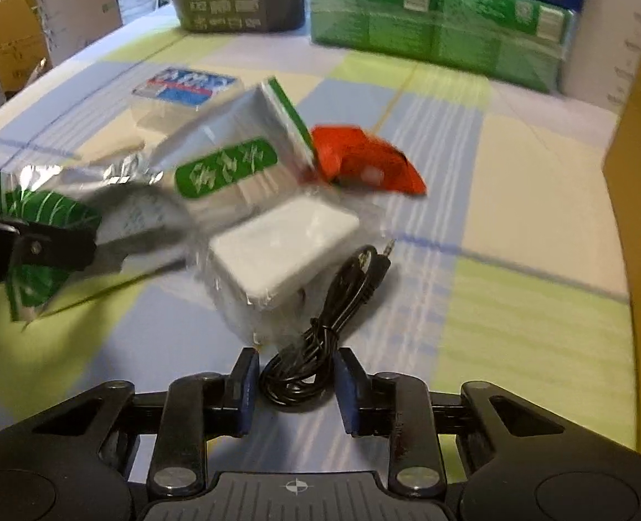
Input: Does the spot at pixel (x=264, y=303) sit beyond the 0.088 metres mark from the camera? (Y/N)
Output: Y.
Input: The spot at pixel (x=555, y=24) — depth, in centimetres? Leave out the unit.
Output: 29.0
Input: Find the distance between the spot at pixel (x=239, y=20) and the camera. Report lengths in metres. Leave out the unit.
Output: 0.415
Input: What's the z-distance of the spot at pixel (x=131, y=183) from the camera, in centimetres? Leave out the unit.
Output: 18.1
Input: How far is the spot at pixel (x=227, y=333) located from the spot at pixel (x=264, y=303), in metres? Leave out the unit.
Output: 0.035
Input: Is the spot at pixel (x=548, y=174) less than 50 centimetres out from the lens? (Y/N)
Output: Y.
